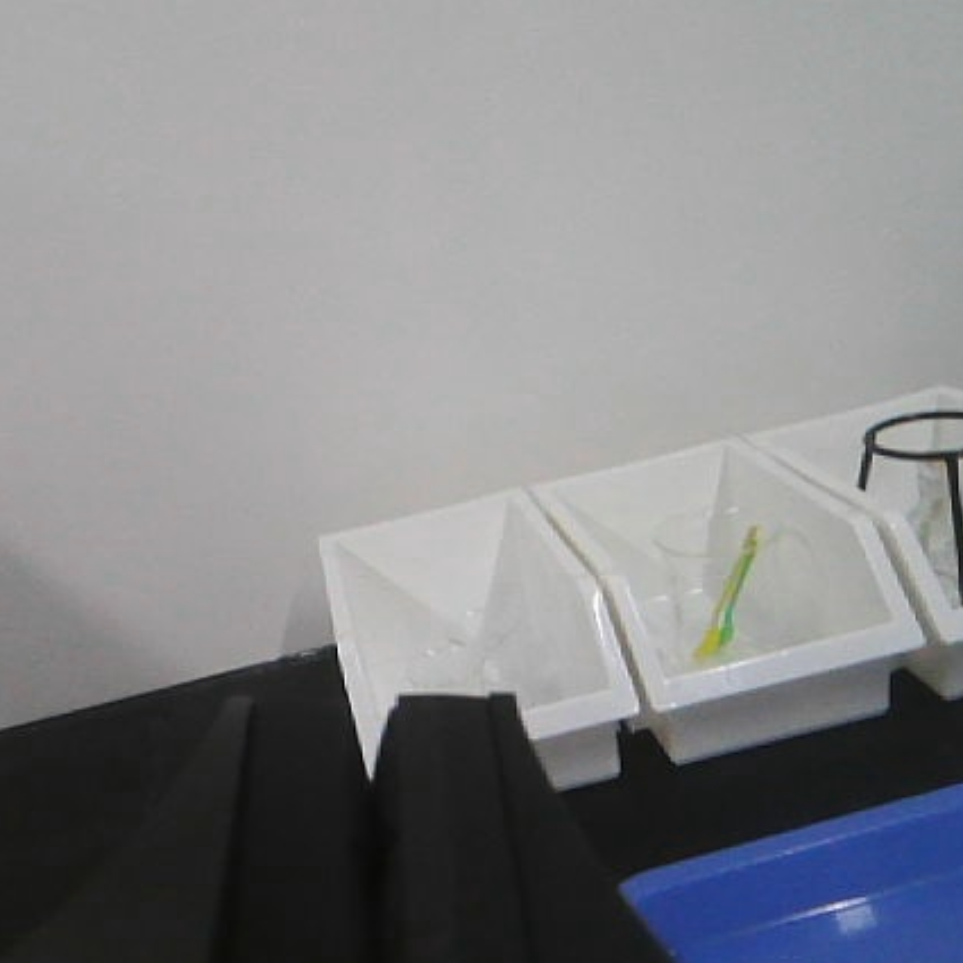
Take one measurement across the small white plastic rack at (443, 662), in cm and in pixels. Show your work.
Real size ~ 15.1 cm
Endpoints: (348, 686), (610, 622)
Size in the image = sqrt((610 - 348)**2 + (686 - 622)**2) = 270 px
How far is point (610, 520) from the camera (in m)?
0.805
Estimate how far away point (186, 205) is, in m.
0.775
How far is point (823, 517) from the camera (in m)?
0.664
